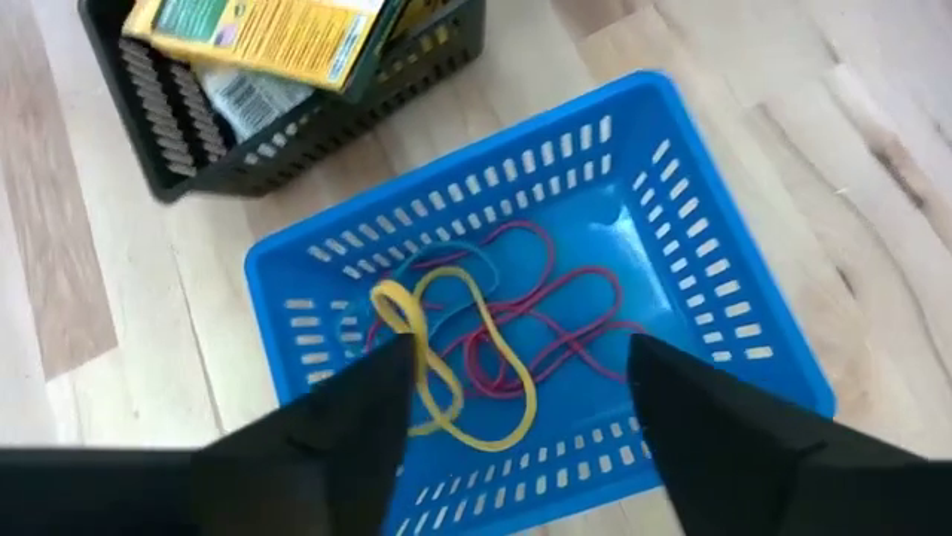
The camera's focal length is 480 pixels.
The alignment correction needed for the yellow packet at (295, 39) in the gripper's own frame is 7 centimetres to the left and 7 centimetres up.
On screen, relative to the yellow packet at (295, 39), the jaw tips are lower.
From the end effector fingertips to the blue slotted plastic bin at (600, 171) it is 11 centimetres.
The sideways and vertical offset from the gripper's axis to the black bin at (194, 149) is 14 centimetres to the left and 3 centimetres up.
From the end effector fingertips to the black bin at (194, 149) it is 18 centimetres.
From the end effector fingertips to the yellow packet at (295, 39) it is 14 centimetres.
